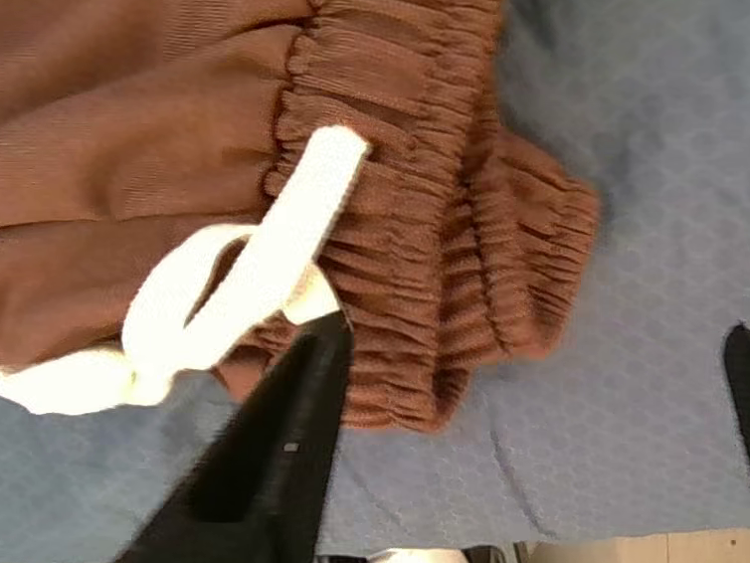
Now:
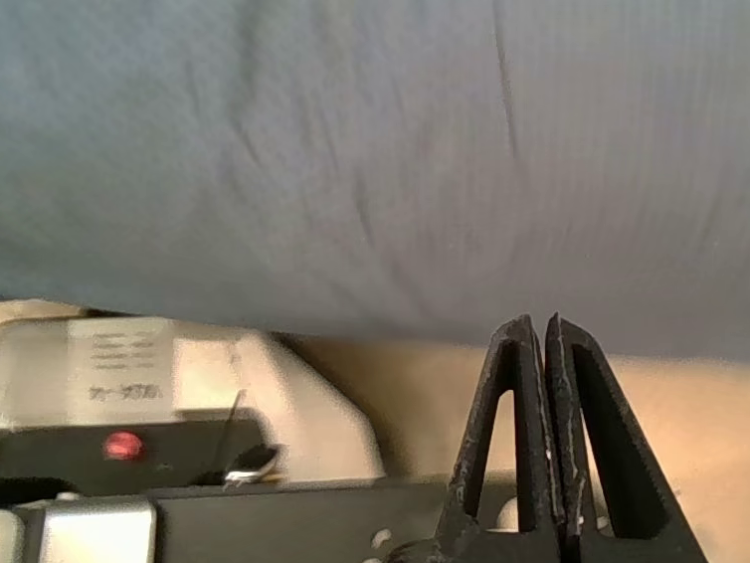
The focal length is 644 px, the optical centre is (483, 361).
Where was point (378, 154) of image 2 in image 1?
[378, 552]
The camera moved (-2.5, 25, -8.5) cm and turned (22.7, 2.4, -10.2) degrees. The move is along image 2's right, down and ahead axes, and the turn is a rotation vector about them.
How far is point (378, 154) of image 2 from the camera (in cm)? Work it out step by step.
Same point in image 1: (378, 552)
Lens distortion: small
Corrected for the turn = (378, 552) rotated by (-22.7, -2.4, 10.2) degrees = (256, 856)
Shift in y = 856 - 154 = 702 px
Pixels from centre = 856 - 361 = 495 px
Depth = (focal length * move down - pixels from centre * move ahead) / shift = (644 * 25 - 495 * (-8.5)) / 702 = (16100 - (-4207.5)) / 702 = 20307.5 / 702 = 28.9 cm
